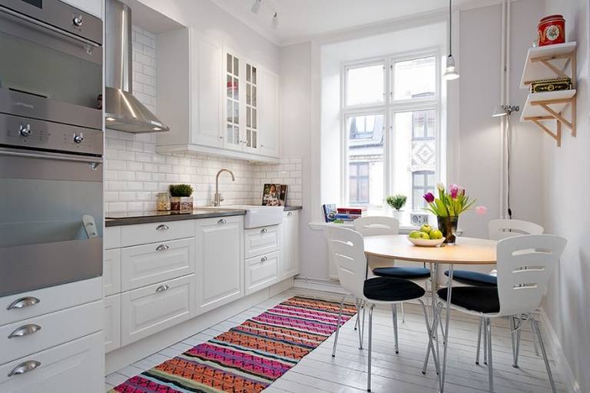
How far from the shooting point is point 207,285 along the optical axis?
297cm

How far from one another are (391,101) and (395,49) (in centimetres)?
58

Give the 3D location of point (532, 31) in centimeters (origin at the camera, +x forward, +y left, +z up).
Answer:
(338, -213, 147)

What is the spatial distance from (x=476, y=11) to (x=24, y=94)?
3724 mm

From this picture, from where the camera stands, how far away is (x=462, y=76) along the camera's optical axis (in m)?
3.65

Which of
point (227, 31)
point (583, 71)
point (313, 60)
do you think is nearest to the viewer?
point (583, 71)

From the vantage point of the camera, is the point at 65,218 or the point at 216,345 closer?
the point at 65,218

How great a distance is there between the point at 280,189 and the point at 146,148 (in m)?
1.68

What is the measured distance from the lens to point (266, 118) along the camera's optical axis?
4246 millimetres

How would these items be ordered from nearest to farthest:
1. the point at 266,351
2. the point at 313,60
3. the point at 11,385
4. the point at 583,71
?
the point at 11,385, the point at 583,71, the point at 266,351, the point at 313,60

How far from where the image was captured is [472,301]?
211cm

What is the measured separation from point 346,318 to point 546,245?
1.86 m

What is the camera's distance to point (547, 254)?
191 cm

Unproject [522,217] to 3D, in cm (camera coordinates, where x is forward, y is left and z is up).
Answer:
(342, -205, -19)

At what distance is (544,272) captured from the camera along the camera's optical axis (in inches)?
76.2

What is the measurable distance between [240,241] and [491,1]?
318cm

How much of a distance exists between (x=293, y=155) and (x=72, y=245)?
9.76 ft

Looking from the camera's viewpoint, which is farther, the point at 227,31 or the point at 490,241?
the point at 227,31

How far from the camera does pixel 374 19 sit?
396 cm

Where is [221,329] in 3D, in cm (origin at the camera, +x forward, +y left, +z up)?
(309, 60, -109)

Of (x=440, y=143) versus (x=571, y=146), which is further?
(x=440, y=143)

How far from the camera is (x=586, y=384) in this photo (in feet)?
5.91

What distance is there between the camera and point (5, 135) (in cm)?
148
